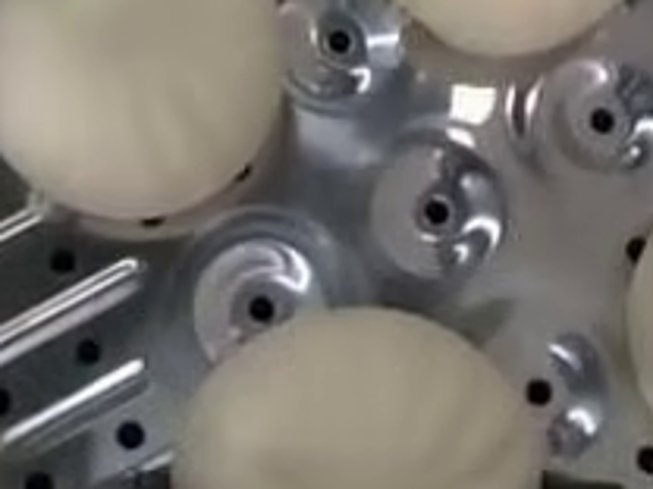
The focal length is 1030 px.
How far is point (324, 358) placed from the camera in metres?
0.230

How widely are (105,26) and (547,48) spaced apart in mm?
114

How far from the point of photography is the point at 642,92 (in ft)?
0.908

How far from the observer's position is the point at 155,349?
0.838 feet

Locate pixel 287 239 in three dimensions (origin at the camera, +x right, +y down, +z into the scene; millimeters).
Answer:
(-10, -1, 264)

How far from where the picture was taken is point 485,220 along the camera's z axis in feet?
0.880

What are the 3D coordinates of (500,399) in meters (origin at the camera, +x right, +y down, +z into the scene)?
(0.039, 0.035, 0.233)

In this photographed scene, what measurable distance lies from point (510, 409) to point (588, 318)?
4.5 cm

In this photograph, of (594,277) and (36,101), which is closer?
(36,101)

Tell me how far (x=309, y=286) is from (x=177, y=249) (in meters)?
0.035

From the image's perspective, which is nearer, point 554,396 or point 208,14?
point 208,14

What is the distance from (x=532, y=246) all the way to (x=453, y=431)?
0.063 metres

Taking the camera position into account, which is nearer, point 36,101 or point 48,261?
point 36,101

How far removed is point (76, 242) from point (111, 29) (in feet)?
0.195

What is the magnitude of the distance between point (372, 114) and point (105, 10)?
0.078 meters

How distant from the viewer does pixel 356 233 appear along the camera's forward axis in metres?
0.265

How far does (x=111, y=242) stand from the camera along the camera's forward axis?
260 millimetres

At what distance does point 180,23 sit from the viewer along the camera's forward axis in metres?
0.232

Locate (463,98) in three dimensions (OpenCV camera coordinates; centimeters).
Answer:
(3.6, -3.9, 27.4)

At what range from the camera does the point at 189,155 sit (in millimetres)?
239

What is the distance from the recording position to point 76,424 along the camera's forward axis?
0.822 feet
